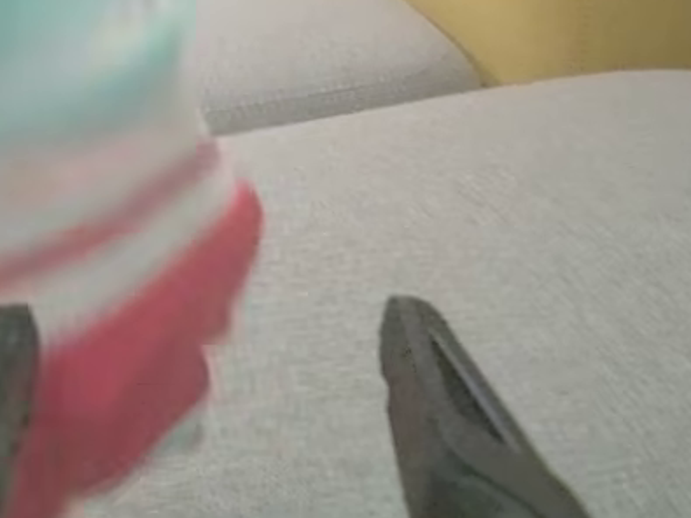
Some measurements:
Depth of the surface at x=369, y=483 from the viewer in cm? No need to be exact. 24 cm
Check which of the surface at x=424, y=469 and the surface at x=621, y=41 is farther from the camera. the surface at x=621, y=41
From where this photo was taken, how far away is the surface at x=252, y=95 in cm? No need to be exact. 64 cm
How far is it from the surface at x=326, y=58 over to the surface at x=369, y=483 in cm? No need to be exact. 49 cm
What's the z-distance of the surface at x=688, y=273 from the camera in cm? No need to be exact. 32 cm
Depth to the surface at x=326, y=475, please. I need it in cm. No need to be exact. 24 cm
